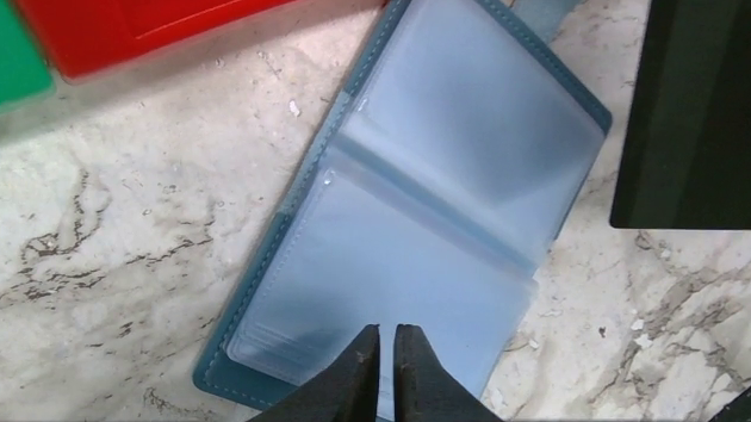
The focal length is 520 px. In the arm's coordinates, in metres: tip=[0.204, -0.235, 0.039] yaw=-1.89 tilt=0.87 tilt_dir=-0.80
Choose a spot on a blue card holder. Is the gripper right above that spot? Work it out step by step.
Blue card holder: pixel (421, 213)
Where the gripper would land: (348, 315)
Offset right in the image ≈ 0.026 m
Offset up in the image ≈ 0.034 m
Image right, in the arm's axes = (cos(yaw), sin(yaw)) = (cos(-1.89), sin(-1.89)) = (-0.314, -0.949)
Image up, in the arm's axes = (-sin(yaw), cos(yaw)) = (0.949, -0.314)
Move = offset right × image right + offset up × image up = 0.026 × (-0.314, -0.949) + 0.034 × (0.949, -0.314) = (0.024, -0.035) m
New position = tip + move = (0.204, -0.235) + (0.024, -0.035) = (0.228, -0.270) m
Distance to move = √(0.024² + (-0.035)²) = 0.042 m
Lined up (within 0.02 m)? 0.042 ≥ 0.02, so no
